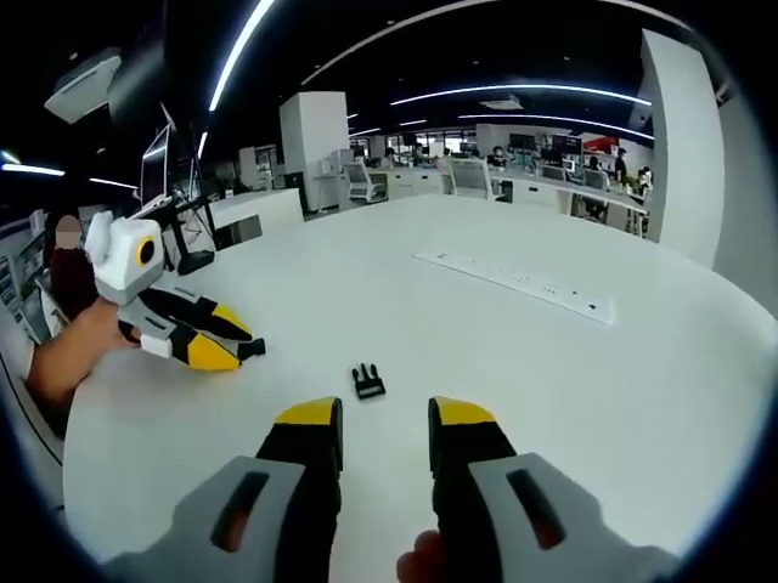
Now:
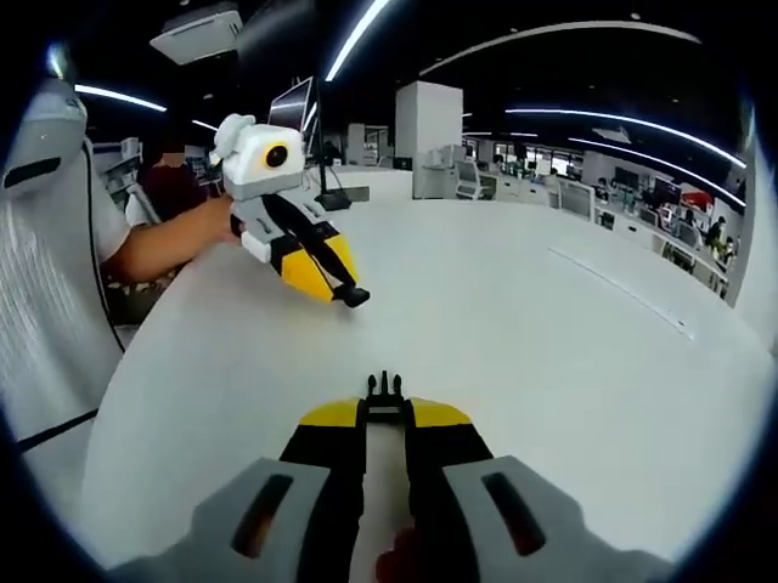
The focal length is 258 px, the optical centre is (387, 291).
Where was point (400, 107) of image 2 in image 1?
[285, 122]
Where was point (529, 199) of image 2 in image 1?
[422, 187]
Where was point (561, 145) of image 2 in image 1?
[451, 124]
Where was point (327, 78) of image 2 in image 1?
[210, 108]
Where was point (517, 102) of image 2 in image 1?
[401, 93]
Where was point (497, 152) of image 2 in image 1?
[389, 145]
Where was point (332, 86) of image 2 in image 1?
[217, 115]
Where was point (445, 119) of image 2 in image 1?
[330, 125]
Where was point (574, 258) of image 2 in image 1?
[444, 260]
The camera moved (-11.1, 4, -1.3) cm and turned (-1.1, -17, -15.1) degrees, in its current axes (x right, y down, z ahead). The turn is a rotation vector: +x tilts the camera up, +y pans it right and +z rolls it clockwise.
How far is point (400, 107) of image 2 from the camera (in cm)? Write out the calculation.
Match in image 1: (285, 122)
Lens distortion: too large to triangulate
Estimated depth ≈ 433.8 cm
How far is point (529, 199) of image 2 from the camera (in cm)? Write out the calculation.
Match in image 1: (422, 187)
Lens distortion: too large to triangulate
Estimated depth ≈ 232.0 cm
